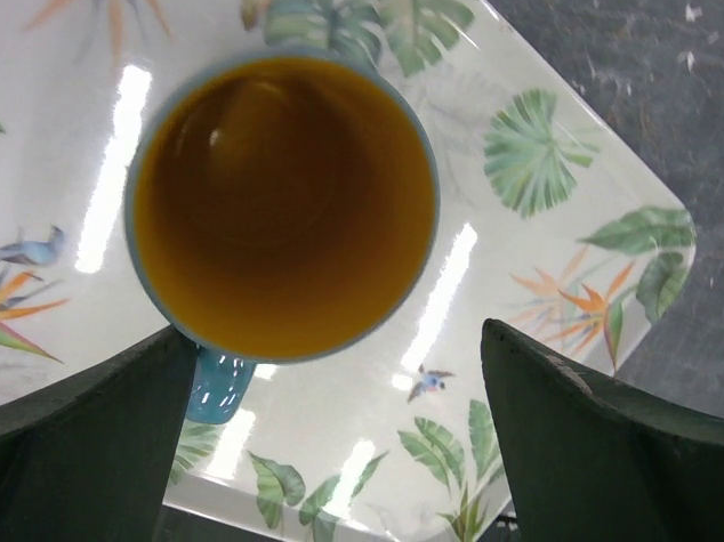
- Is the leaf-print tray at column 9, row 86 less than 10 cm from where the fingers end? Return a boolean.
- False
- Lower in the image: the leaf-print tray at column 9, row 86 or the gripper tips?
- The gripper tips
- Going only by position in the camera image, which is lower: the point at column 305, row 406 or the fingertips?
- The point at column 305, row 406
